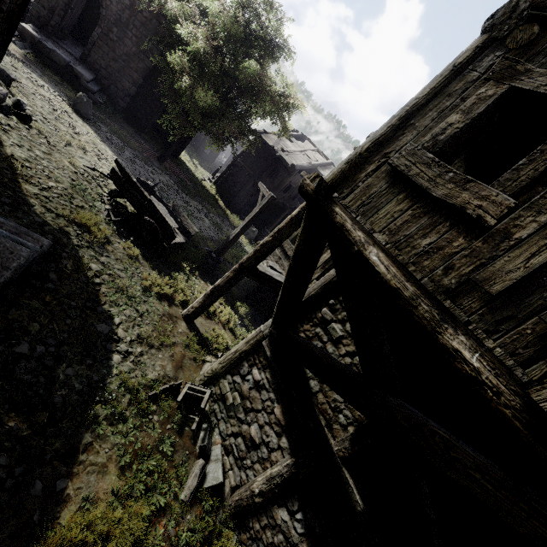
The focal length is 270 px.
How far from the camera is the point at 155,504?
420 cm

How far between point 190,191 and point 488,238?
19.4 m

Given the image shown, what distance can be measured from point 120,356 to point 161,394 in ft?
3.72

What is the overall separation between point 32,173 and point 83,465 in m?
7.48

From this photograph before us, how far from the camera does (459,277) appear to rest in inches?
93.7

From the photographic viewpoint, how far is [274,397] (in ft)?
17.9

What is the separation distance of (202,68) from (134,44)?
673 centimetres

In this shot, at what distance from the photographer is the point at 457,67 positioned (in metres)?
3.12

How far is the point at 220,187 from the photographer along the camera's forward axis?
25328mm

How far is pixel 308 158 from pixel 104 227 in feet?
68.4

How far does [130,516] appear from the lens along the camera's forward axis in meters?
3.78

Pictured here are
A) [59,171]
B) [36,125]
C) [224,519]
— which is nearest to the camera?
[224,519]

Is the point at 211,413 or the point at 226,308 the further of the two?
the point at 226,308

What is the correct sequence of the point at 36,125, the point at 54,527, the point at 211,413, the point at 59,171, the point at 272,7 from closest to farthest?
1. the point at 54,527
2. the point at 211,413
3. the point at 59,171
4. the point at 36,125
5. the point at 272,7

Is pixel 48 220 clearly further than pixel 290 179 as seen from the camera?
No

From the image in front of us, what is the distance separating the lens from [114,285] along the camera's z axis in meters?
6.76

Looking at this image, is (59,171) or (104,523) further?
(59,171)

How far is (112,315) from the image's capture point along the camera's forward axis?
19.9 ft

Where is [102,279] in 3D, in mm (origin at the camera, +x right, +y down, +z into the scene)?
(-4151, 155, 6625)

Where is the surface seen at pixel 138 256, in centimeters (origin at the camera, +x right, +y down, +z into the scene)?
(-417, -52, 848)

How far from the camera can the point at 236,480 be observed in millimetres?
5305

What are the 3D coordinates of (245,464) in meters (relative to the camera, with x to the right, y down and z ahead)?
(-0.54, 3.71, 5.31)

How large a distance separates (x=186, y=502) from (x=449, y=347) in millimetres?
4933
